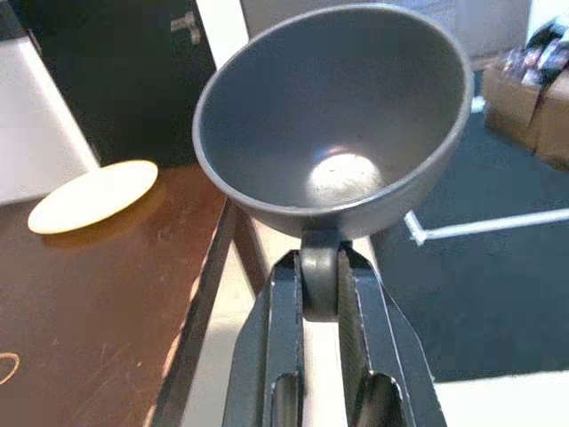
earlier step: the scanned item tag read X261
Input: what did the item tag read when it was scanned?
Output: the item tag read X261.
Input: What's the distance to the bowl @ 333,115 from the camera position?
Output: 17.5 centimeters.
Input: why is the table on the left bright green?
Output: it's not green, it's brown
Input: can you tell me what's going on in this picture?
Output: a gripper is holding a grey bowl by its rim or edge, next to a brown table with a pale plate-like disc on it and a dark floor mat with white lines on the other side.
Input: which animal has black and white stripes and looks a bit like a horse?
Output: a zebra
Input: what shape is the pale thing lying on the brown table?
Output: it's round and flat, looking like an oval from this angle.
